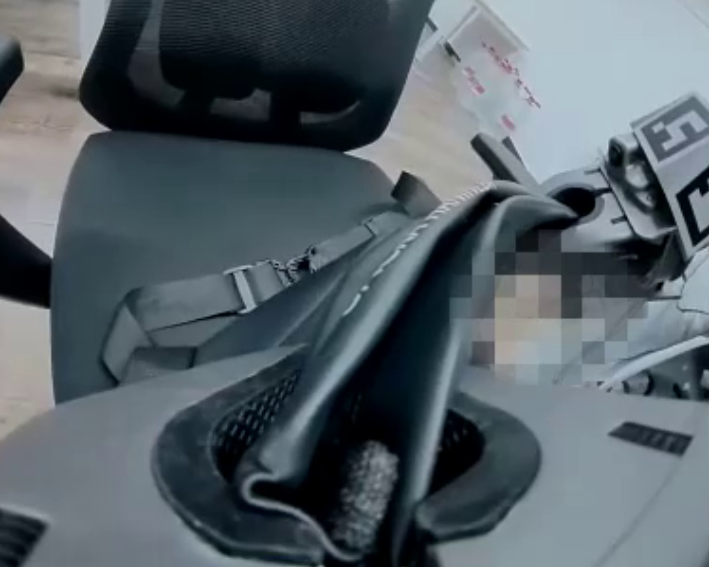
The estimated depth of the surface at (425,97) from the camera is 69.4 in.
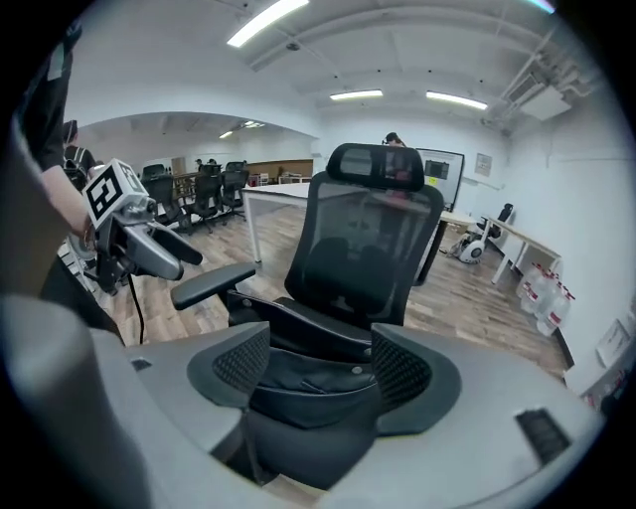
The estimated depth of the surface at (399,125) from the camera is 126.0 in.
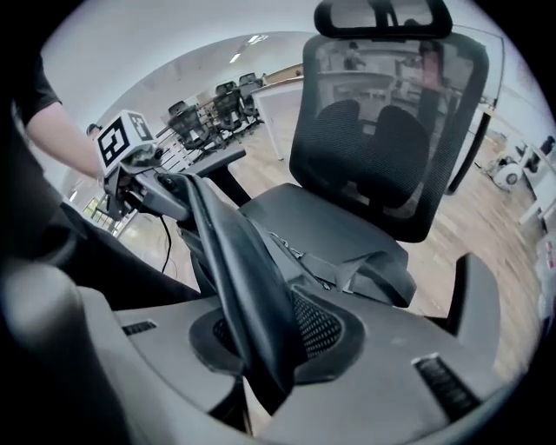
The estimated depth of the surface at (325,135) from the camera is 13.0 in.
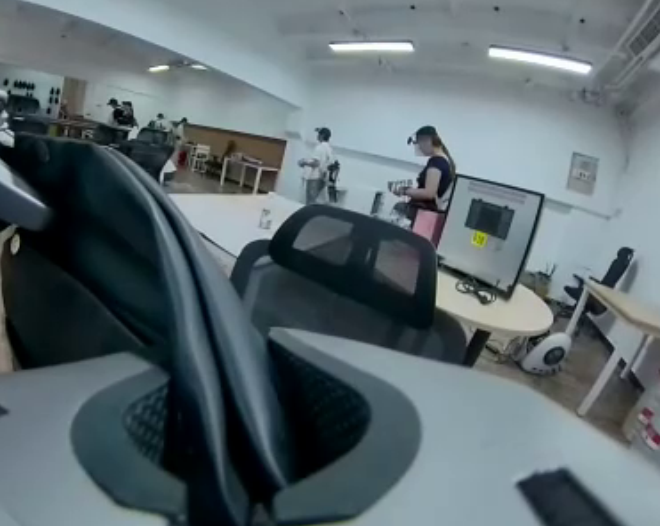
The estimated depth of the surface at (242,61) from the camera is 129.3 in.
